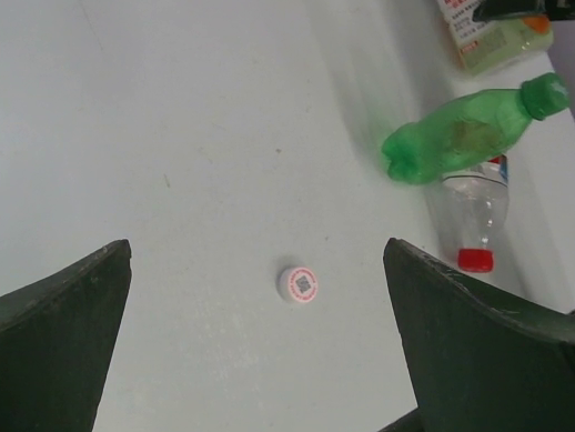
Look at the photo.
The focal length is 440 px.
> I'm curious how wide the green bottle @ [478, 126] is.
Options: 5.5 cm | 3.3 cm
5.5 cm
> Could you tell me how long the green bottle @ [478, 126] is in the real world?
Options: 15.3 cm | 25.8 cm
15.3 cm
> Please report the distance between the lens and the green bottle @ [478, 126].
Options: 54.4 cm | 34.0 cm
34.0 cm
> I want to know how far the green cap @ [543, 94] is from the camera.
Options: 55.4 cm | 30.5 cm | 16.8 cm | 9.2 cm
30.5 cm
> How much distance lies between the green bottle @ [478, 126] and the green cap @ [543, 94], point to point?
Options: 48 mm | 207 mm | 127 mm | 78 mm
48 mm
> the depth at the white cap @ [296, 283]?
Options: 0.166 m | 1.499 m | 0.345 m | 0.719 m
0.345 m
